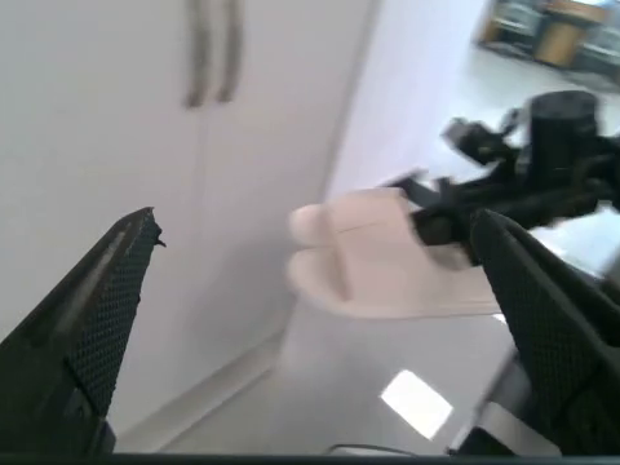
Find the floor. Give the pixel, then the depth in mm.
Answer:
[420,401], 925 mm

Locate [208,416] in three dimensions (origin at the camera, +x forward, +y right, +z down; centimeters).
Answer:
(77.0, -18.9, 34.3)

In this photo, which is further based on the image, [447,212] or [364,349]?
[364,349]

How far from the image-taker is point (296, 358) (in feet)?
3.063

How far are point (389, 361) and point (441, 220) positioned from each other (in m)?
0.628

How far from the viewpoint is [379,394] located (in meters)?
0.912

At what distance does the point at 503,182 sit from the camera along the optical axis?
42.8 centimetres

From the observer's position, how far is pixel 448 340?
3.592 ft

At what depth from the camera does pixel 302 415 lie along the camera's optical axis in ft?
2.728

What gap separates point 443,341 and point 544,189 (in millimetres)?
754

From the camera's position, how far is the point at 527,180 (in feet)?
1.371

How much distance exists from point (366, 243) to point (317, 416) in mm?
509

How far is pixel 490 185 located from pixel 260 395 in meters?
0.625

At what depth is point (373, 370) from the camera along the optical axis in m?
0.960

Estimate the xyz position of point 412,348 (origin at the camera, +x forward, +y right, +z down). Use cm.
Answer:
(104.2, 24.9, 28.2)

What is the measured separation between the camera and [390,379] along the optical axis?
0.952m

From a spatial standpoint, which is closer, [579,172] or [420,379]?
[579,172]
